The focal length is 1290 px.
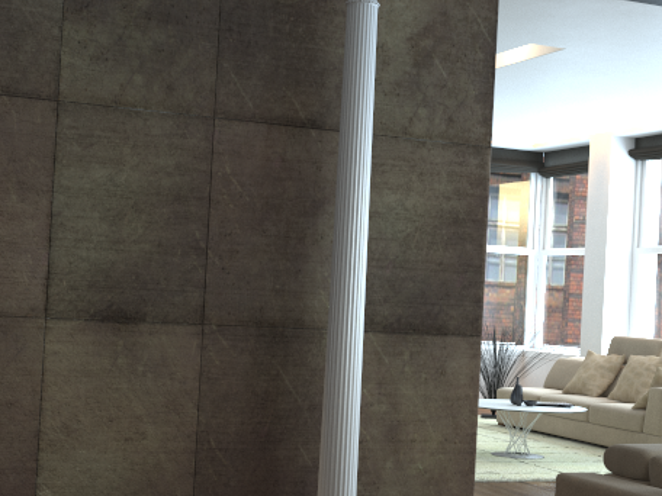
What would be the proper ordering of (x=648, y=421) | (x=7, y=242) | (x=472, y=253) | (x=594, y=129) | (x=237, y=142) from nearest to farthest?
(x=7, y=242), (x=237, y=142), (x=472, y=253), (x=648, y=421), (x=594, y=129)

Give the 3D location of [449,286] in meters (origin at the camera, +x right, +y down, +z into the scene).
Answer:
(0.62, 0.20, 6.73)

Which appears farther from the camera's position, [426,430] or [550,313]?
[550,313]

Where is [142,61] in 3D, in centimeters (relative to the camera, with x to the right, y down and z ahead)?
(-89, -88, 612)

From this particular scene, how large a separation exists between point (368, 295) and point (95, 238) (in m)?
1.42

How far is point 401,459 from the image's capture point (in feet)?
21.7

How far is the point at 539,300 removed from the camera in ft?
49.5

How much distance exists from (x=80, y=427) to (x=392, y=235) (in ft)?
6.05

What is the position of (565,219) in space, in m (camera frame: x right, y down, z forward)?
(2.69, -0.32, 14.78)

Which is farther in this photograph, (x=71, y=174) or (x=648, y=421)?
(x=648, y=421)

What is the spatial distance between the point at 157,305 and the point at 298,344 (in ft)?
2.45

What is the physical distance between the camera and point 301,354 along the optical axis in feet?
21.0

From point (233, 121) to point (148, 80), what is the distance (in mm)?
454

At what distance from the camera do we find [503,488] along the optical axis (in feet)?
27.0

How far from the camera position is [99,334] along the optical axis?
6019 mm

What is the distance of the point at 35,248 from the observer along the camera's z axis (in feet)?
19.4

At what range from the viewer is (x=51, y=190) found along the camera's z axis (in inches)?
234

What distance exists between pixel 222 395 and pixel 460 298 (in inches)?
54.6

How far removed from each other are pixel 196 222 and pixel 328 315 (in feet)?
2.56

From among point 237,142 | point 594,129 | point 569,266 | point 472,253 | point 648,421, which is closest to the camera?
point 237,142

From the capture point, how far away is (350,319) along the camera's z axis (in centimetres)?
618

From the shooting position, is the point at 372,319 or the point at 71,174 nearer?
the point at 71,174

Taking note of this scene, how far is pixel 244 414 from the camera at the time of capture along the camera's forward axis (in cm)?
629
